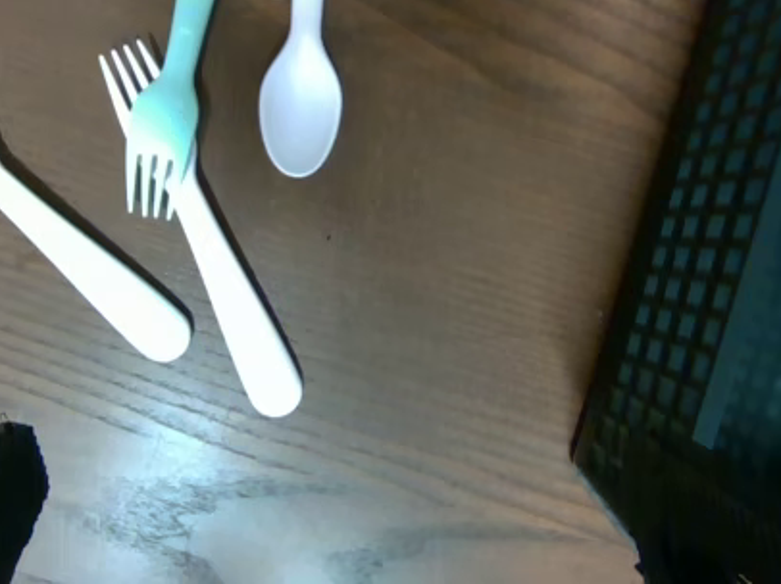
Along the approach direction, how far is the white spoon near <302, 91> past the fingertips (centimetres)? 18.2 cm
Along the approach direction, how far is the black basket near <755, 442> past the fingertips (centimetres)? 13.8 cm
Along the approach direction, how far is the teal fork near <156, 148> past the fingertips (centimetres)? 16.1 cm
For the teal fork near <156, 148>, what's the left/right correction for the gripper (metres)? left 0.065 m
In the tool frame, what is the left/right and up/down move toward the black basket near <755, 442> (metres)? right 0.192 m and down 0.131 m
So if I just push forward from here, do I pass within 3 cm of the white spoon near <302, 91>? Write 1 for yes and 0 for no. 1
